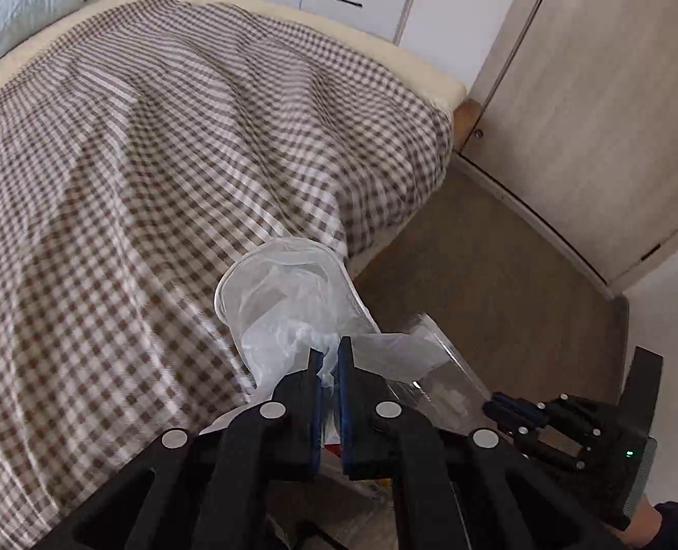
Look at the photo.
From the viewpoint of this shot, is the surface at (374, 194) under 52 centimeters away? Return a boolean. true
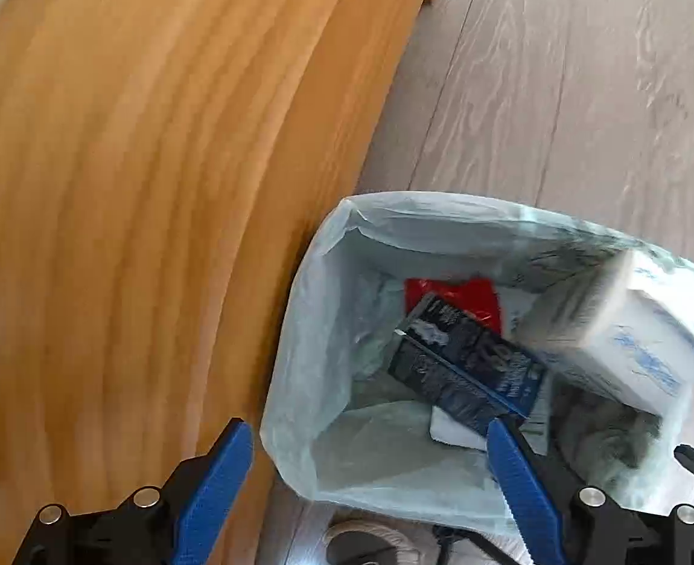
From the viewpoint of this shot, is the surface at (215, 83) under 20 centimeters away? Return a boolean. true
